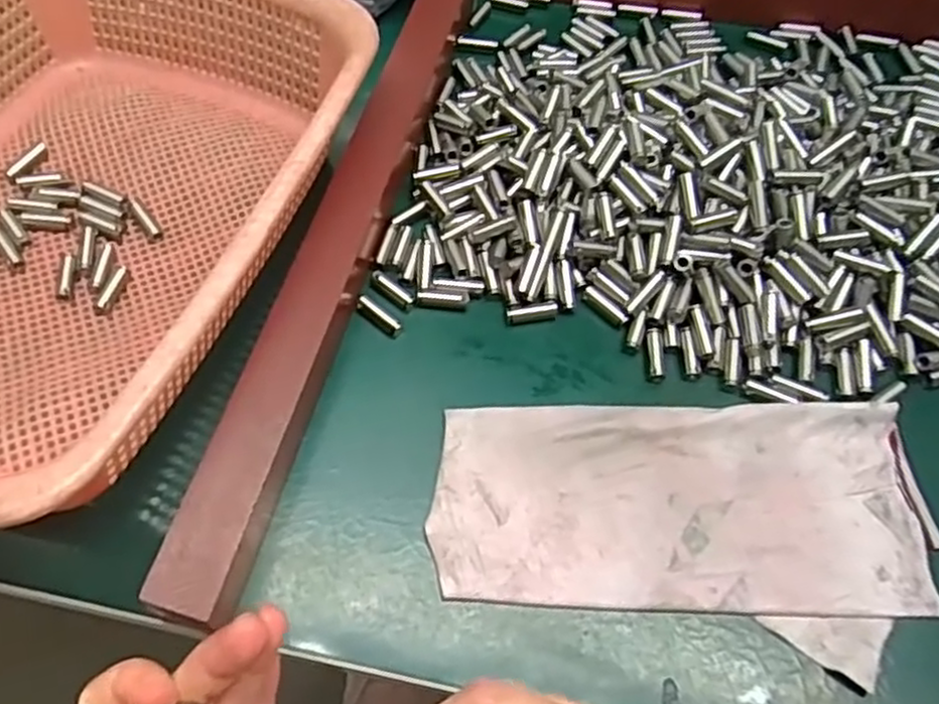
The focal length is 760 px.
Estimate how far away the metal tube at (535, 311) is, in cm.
35.8
